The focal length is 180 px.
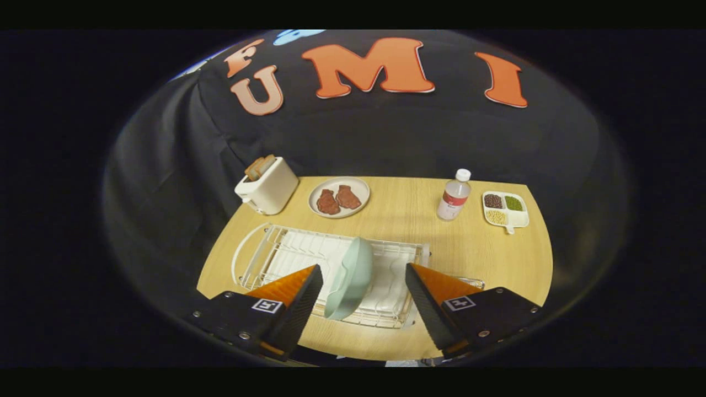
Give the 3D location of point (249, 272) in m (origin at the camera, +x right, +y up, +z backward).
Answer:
(-0.284, -0.201, -0.382)

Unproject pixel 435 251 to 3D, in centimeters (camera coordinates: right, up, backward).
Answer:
(18.8, -12.8, -40.0)

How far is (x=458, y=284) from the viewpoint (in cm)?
9.6

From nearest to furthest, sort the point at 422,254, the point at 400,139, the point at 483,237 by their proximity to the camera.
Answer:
the point at 422,254 → the point at 483,237 → the point at 400,139

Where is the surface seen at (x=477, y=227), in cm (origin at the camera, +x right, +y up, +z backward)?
(32.5, -6.8, -41.4)

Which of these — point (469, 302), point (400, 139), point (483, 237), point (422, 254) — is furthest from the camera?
point (400, 139)

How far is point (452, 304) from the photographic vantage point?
0.070m

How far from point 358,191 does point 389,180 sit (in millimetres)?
120

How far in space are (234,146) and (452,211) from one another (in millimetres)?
973

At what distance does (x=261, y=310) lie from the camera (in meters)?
0.065

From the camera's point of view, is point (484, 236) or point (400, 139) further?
point (400, 139)

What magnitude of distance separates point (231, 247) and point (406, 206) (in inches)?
24.67

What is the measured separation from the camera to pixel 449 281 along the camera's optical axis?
4.00 inches

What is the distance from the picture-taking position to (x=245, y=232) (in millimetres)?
565

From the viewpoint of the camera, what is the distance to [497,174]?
48.6cm

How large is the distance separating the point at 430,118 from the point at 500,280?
523 millimetres

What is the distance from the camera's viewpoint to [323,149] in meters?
0.616

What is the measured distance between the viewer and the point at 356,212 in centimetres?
53.0

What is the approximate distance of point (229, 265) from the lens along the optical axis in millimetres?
474

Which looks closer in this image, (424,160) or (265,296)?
(265,296)

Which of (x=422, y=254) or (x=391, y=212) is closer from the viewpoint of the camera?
(x=422, y=254)

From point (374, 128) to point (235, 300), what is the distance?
0.557 m

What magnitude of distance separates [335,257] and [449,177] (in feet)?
1.552
